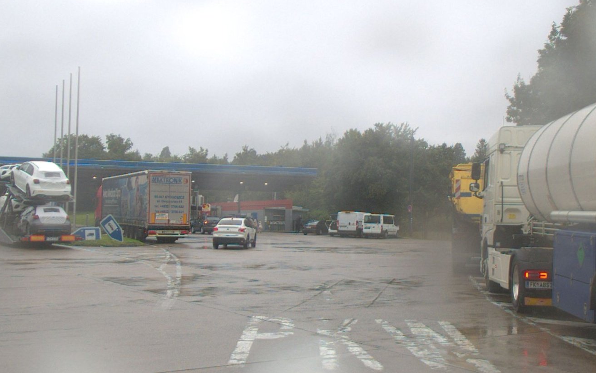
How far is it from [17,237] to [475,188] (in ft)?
65.8

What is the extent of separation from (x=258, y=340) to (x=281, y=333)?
66 cm

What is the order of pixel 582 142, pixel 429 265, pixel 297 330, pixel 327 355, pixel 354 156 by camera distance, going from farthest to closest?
pixel 354 156, pixel 429 265, pixel 582 142, pixel 297 330, pixel 327 355

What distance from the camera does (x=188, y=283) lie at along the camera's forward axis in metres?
42.4

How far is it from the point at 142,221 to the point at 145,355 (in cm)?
3463

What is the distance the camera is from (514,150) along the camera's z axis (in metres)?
15.6

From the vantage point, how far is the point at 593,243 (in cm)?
940

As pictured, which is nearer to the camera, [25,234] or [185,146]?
[25,234]

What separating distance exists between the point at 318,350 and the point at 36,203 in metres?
25.4

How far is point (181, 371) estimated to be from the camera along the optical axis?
23.1 ft

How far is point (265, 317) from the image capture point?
1120 centimetres

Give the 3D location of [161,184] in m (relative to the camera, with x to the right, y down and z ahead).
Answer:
(-7.81, -0.08, 41.92)

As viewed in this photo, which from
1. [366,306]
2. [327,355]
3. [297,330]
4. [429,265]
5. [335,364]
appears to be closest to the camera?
[335,364]

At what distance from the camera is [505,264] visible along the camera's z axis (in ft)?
40.5

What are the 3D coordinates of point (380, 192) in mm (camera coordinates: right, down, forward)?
(7961, 575, 70682)

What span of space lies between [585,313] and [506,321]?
2.64m

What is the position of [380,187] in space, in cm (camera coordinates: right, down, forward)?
(789, 13, 7023)

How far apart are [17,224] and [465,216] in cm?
1926

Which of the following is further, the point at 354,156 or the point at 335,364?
the point at 354,156

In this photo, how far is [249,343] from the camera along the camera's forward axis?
28.4 ft

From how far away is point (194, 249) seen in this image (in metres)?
42.4

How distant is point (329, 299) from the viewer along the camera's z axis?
44.6 feet

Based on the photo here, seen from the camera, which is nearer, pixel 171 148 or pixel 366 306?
pixel 366 306
